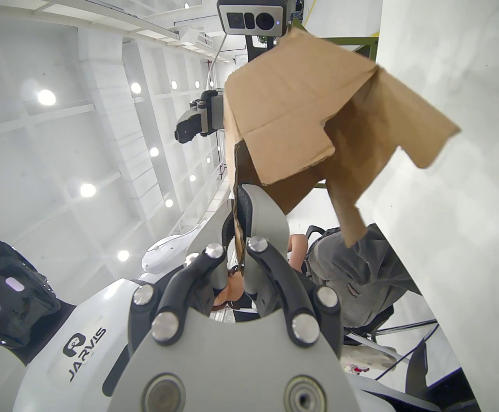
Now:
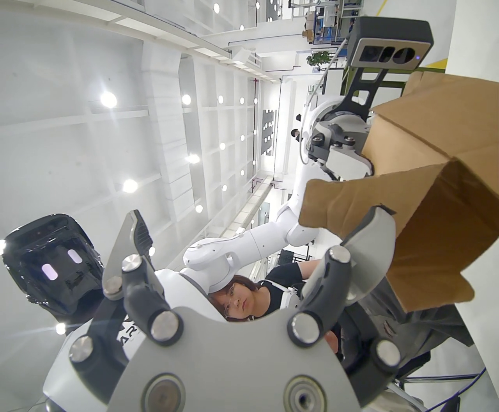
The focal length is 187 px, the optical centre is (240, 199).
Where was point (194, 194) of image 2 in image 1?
[161, 189]
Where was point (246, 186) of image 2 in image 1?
[214, 173]
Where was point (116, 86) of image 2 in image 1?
[52, 81]
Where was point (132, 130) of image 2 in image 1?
[79, 128]
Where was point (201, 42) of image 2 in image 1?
[143, 24]
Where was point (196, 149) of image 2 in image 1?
[155, 141]
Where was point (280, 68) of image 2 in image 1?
[232, 47]
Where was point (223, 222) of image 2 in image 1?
[197, 213]
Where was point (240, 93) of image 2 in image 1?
[194, 77]
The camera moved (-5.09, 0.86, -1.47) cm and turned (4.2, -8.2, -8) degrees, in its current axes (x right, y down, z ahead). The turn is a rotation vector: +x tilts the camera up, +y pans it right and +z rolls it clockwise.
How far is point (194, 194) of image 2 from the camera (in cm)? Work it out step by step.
In image 1: (161, 189)
Lens distortion: small
Corrected for the turn = (161, 189) rotated by (-4.2, 8.2, 8) degrees = (192, 194)
Parallax in x = 192 − 194 = -2 px, too small to triangulate
Estimated depth ≈ 559.2 cm
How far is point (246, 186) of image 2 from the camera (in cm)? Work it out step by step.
In image 1: (214, 173)
Lens distortion: small
Corrected for the turn = (214, 173) rotated by (-4.2, 8.2, 8) degrees = (244, 186)
Parallax in x = 244 − 246 = -2 px, too small to triangulate
Estimated depth ≈ 734.9 cm
